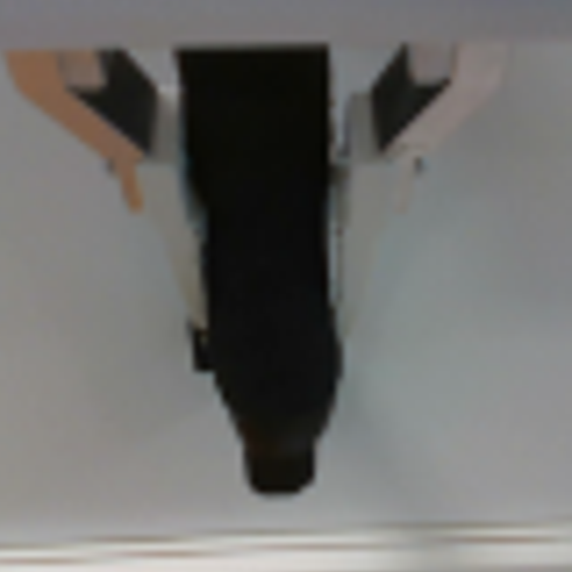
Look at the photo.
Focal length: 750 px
Q1. Depth reading at the spot at pixel (403,368)? I need it in centimeters. Answer in a sentence.
A1. Relative to the camera, the spot at pixel (403,368) sits at a depth of 26.8 centimetres.

Q2. Given the spot at pixel (411,403) and the spot at pixel (439,182), return the one closer to the camera. Answer in a sentence.
A2. Between the spot at pixel (411,403) and the spot at pixel (439,182), the lens is nearest to the spot at pixel (439,182).

Q3. Less than 11 centimetres between the lens and the spot at pixel (75,368)?
A3. Nope

Q4. Depth reading at the spot at pixel (125,246)? I need it in centimeters. Answer in a sentence.
A4. The camera sees the spot at pixel (125,246) at a depth of 24.1 centimetres.

Q5. At what distance from the camera does the spot at pixel (554,175) appear? I need it in centimeters. Answer in a sentence.
A5. The spot at pixel (554,175) appears at a camera distance of 23.5 centimetres.

Q6. What is the depth value of the spot at pixel (568,346)? I need it in centimeters. Answer in a sentence.
A6. The estimated depth of the spot at pixel (568,346) from the camera is 26.6 centimetres.

